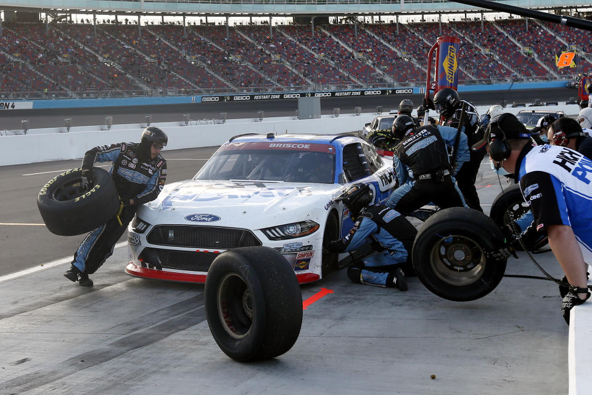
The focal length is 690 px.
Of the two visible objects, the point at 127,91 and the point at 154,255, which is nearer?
the point at 154,255

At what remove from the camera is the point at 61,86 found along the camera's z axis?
44.1 meters

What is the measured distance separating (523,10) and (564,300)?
2445 millimetres

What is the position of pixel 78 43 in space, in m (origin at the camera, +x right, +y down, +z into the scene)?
(-15.70, -11.11, 49.69)

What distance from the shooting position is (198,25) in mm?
58094

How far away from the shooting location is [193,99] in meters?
47.1

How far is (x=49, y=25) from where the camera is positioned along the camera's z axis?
51000 millimetres

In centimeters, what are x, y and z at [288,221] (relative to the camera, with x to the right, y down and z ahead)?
(-6, 22, 625)

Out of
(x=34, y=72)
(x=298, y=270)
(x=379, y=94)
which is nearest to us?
(x=298, y=270)

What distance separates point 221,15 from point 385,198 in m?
53.5

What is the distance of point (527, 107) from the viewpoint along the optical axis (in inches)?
1778

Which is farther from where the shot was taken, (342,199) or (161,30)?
(161,30)

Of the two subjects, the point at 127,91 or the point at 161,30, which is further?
the point at 161,30

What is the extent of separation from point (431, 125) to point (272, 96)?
43.7 metres

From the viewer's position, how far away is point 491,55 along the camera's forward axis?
58969 mm

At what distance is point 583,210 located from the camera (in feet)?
13.9

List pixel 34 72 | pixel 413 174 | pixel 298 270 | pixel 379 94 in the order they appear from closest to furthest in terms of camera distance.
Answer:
pixel 298 270
pixel 413 174
pixel 34 72
pixel 379 94

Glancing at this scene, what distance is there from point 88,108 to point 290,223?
39.9m

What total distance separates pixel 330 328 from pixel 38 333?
7.35 ft

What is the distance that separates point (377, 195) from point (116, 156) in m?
3.05

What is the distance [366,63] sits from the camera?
56.8m

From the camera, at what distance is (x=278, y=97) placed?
50.7 m

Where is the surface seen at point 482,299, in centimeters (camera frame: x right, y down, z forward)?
(162, 88, 597)
